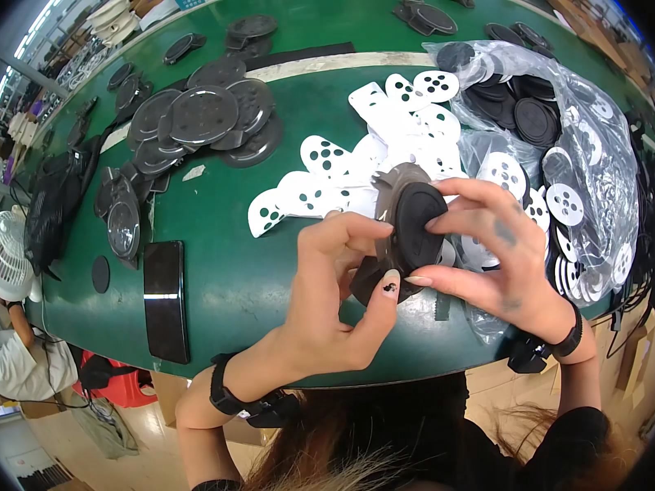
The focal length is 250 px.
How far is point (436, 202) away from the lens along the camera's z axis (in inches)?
6.61

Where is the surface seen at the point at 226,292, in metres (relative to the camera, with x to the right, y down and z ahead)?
(-0.113, 0.053, 0.263)

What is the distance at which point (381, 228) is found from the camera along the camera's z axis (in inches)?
4.69

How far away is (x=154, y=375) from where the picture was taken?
658mm

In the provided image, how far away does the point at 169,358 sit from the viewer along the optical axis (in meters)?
0.247

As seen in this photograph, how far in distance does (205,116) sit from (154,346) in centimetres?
29.7

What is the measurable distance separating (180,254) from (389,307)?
0.246 m

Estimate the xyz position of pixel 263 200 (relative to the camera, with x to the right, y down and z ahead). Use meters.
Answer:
(-0.069, -0.049, 0.267)

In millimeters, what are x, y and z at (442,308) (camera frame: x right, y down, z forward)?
(122, 66, 239)

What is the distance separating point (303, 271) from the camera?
12.6cm

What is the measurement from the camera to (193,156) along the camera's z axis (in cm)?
29.1

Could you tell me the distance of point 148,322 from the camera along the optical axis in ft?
0.850

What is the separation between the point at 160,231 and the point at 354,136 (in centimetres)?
27.8

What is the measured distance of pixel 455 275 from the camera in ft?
0.478

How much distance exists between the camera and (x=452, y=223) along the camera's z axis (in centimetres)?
13.7

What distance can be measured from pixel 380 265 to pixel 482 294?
3.04 inches

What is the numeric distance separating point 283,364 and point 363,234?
0.113 m

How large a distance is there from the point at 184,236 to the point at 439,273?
0.282 m
